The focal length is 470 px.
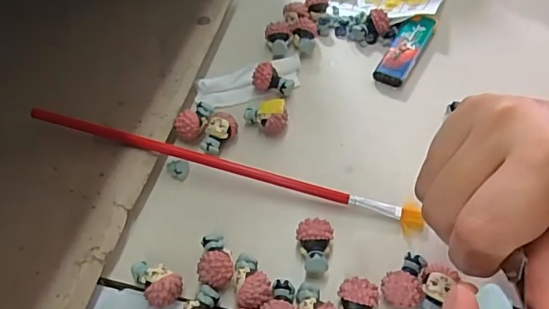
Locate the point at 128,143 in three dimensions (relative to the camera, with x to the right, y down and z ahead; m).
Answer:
(-0.091, -0.007, 0.296)

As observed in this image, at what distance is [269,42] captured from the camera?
0.369 m

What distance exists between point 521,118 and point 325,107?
178 mm

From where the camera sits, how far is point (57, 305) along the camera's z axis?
0.236 meters

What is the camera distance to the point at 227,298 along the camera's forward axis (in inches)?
9.90

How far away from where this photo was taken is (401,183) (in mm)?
285

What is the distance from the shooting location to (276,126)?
0.308m

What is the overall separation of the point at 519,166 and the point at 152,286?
175mm

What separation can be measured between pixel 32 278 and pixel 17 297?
1.1 centimetres

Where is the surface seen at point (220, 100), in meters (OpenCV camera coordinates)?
(-0.039, -0.039, 0.339)

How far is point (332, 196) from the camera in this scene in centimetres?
27.8

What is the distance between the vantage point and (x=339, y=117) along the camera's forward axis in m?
0.329

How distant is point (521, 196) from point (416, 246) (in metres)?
0.121

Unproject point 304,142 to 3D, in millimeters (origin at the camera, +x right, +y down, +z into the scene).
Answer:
(20, -8, 313)

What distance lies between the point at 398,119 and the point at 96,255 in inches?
8.18

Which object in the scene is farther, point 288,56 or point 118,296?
point 288,56

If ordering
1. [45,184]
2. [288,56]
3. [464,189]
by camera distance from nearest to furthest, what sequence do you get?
[464,189] < [45,184] < [288,56]

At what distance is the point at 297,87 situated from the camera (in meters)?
0.344

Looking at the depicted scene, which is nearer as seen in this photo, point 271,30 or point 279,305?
point 279,305

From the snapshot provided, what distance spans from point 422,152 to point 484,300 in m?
0.172

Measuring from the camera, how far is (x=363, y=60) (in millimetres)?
362

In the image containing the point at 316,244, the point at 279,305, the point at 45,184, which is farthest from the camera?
the point at 45,184

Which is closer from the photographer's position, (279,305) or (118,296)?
(279,305)
